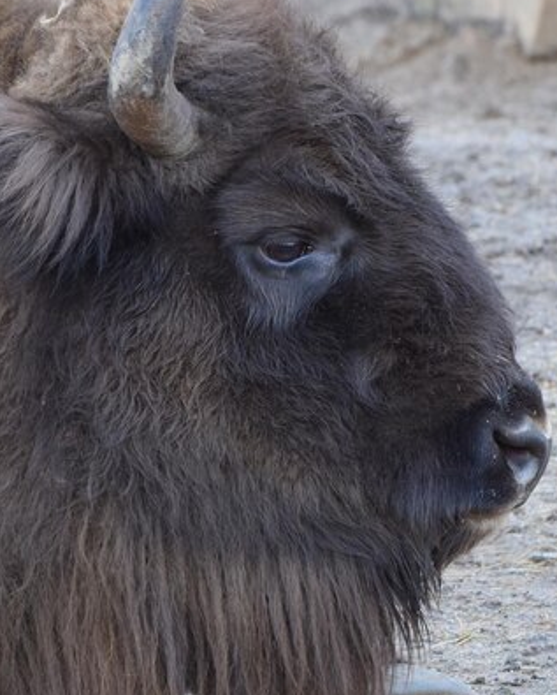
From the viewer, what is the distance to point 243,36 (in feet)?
25.6

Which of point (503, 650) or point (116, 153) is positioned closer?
point (116, 153)

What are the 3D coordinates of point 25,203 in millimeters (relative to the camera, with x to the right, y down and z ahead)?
(-446, -254, 7281)

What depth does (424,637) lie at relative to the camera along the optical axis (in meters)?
8.86

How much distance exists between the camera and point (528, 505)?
11092 mm

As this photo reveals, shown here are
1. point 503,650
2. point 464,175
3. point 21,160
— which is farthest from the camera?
point 464,175

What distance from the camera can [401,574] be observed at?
7799mm

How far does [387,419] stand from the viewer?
754 centimetres

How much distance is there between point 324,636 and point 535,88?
11.1 meters

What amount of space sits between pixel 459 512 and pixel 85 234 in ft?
2.83

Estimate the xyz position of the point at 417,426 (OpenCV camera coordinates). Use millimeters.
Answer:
(254, 145, 7536)

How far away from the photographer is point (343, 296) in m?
7.59

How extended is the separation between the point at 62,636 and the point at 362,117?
1.13 metres

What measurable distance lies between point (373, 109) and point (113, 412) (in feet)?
2.70

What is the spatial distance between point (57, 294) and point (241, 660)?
793 mm

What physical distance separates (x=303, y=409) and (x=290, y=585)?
0.36 m

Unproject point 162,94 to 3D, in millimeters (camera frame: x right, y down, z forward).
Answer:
(-203, -443, 7225)

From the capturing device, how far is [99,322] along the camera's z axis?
755 cm

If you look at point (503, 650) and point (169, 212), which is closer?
point (169, 212)

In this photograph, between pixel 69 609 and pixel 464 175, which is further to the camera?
pixel 464 175

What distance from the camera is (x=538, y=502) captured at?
11.2 m

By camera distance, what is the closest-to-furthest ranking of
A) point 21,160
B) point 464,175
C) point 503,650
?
1. point 21,160
2. point 503,650
3. point 464,175

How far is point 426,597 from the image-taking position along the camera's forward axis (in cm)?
794
